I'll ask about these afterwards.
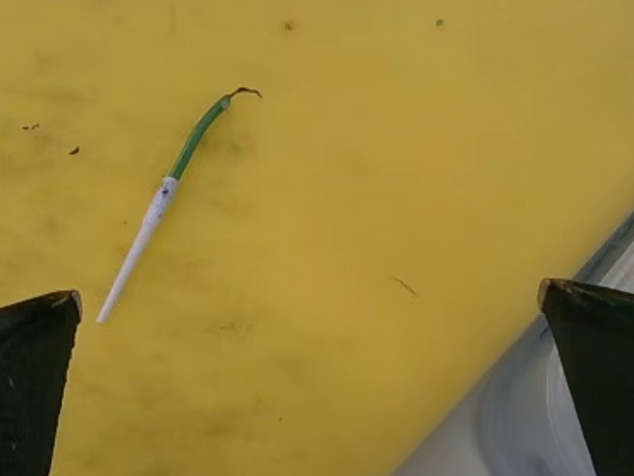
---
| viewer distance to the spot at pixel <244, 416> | 163 mm. |
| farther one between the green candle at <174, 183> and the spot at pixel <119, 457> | The green candle at <174, 183>. |
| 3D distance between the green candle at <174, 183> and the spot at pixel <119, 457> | 72 mm. |
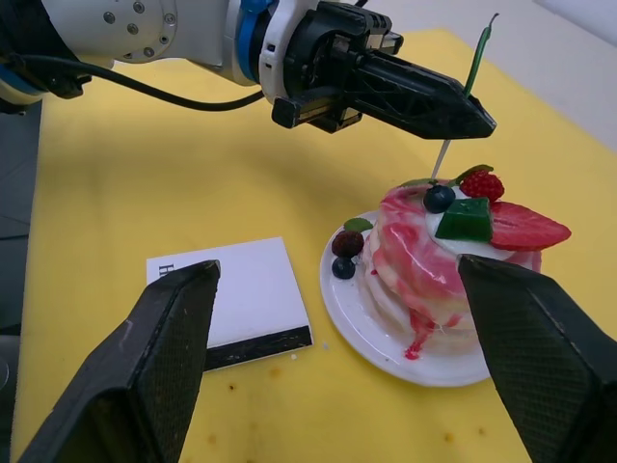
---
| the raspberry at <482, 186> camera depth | 173 mm. |
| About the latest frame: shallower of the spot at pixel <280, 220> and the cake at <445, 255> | The cake at <445, 255>. |
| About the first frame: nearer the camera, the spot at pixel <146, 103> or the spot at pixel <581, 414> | The spot at pixel <581, 414>. |
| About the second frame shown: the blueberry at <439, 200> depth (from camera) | 173 mm. |
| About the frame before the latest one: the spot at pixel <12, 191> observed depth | 172 mm. |
